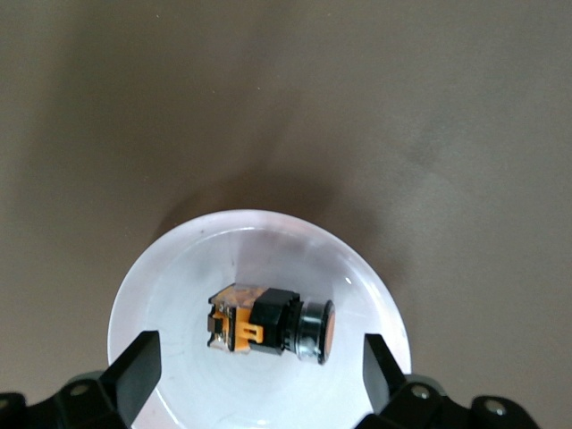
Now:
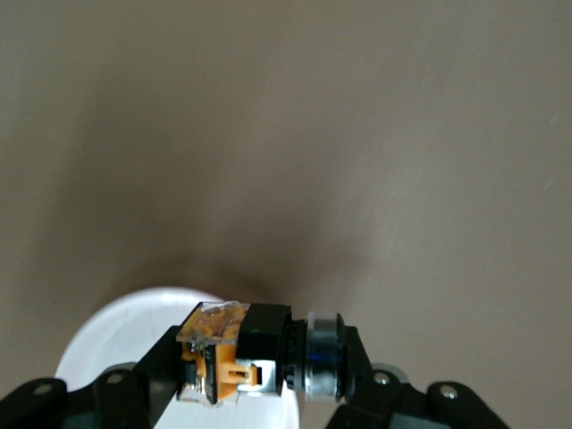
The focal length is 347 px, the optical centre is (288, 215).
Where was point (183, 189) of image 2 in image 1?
[282, 95]
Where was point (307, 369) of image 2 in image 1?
moved
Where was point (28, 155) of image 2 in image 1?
[88, 34]
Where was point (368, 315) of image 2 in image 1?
[498, 280]
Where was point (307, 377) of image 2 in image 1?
moved
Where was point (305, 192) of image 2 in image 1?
[442, 116]
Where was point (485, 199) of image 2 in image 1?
out of view
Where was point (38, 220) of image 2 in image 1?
[97, 118]
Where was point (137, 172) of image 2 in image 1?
[224, 68]
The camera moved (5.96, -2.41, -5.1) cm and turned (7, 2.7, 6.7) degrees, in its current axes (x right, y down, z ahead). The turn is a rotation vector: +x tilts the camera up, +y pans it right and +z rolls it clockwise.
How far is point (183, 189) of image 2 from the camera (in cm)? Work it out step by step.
Match in image 1: (282, 95)
Lens distortion: small
Corrected for the turn = (282, 95) rotated by (-7, -2.7, -6.7) degrees = (255, 143)
Shift in x = 255 - 183 = 72 px
Pixels from centre = 255 - 288 = -33 px
Depth = (focal length * move right - pixels from centre * move ahead) / shift = (347 * 5.96 - (-33) * (-5.1)) / 72 = (2068.12 - 168.3) / 72 = 1899.82 / 72 = 26.4 cm
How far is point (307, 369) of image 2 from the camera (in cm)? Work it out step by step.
Match in image 1: it moved, so can't triangulate
Depth: about 12.9 cm
